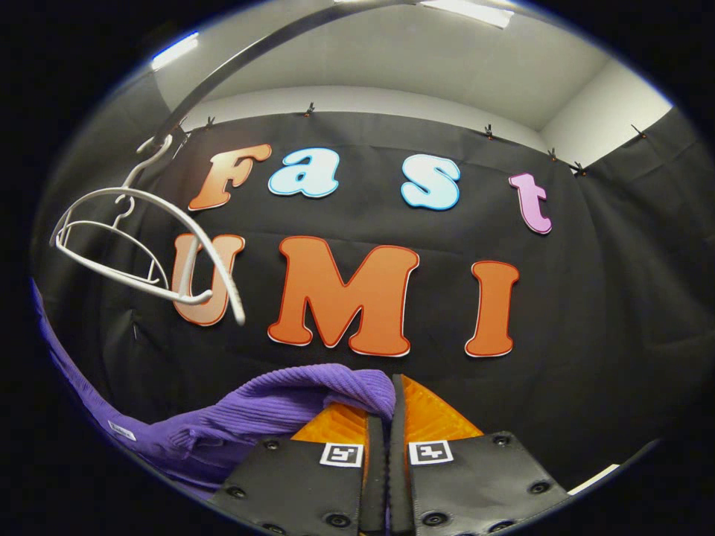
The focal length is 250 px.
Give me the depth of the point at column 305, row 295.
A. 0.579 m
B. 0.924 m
A
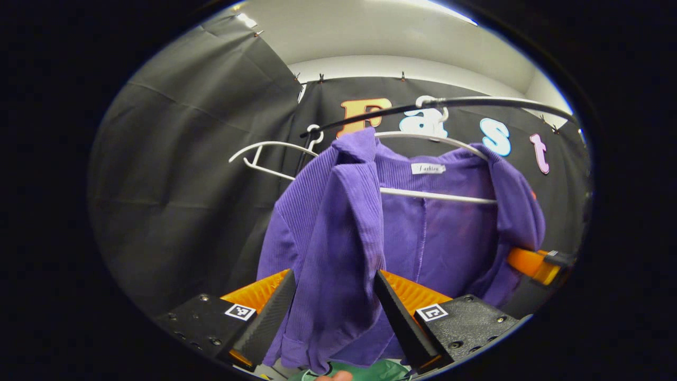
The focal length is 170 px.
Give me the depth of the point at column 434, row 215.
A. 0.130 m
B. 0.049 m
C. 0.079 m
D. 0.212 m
D
